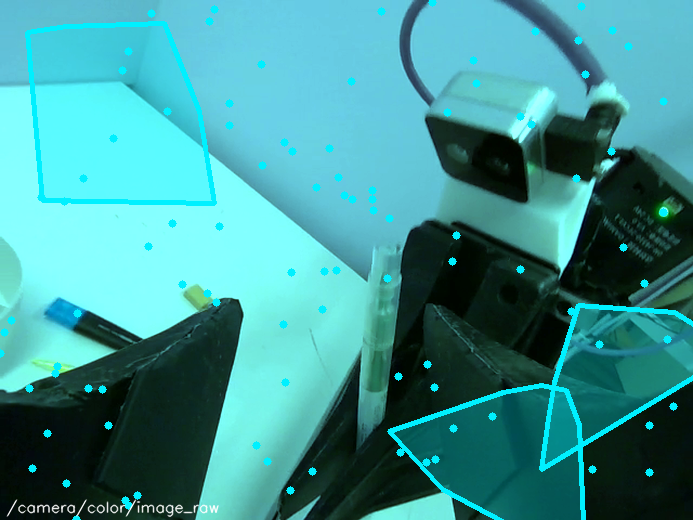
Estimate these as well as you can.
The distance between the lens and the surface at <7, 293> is 0.38 m.
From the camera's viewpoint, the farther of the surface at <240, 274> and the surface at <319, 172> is the surface at <319, 172>.
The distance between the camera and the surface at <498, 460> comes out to 0.08 m.
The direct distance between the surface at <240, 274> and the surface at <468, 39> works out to 0.51 m.
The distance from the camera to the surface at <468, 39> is 0.65 m.
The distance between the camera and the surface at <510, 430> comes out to 0.07 m.
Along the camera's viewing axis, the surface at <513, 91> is 0.15 m out.
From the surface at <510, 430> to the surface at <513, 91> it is 0.12 m.
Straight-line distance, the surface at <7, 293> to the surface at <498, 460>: 0.45 m.
